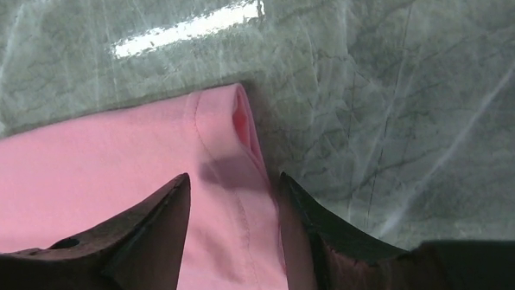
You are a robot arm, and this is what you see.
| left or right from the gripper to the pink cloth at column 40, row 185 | Left. |
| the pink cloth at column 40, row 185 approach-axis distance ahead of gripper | 1.0 in. |
